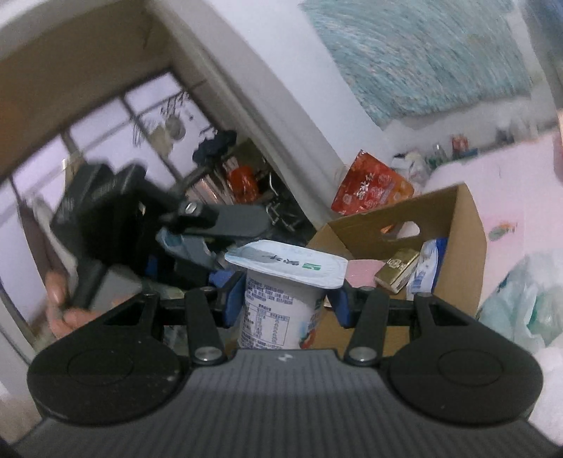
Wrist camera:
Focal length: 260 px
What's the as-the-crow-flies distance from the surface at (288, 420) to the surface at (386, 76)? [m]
~1.983m
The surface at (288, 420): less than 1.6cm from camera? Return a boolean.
false
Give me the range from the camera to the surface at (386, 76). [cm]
~158.4cm
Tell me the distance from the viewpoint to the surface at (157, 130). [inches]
~102.8in
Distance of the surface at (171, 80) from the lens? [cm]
~274.5cm
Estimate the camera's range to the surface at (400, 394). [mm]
~42mm
